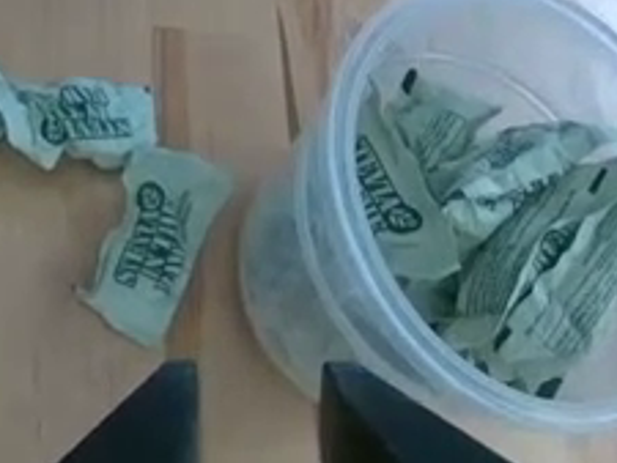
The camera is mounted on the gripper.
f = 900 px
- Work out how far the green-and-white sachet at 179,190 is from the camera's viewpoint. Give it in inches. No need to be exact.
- 10 in
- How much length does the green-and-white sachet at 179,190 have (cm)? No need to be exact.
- 5 cm
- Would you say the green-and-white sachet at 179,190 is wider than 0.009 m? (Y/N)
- Y
